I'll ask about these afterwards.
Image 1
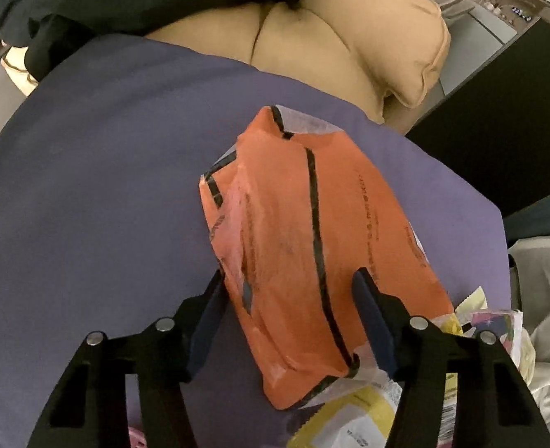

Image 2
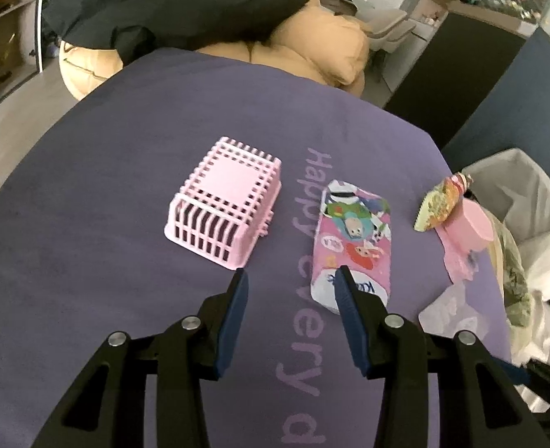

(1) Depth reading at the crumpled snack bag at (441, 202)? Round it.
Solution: About 8 inches from the camera.
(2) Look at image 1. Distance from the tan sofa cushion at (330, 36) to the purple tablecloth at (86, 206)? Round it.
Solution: ~14 inches
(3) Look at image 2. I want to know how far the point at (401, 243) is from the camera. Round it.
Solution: 8 inches, roughly.
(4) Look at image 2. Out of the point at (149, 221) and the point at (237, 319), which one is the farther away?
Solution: I think the point at (149, 221).
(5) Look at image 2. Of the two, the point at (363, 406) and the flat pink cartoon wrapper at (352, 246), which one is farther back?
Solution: I think the flat pink cartoon wrapper at (352, 246).
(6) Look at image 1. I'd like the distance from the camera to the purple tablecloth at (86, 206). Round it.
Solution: 4 inches from the camera.
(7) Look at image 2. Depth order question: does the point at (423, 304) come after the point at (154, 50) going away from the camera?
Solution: no
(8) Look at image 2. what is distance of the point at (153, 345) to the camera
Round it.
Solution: The camera is 3 inches from the point at (153, 345).
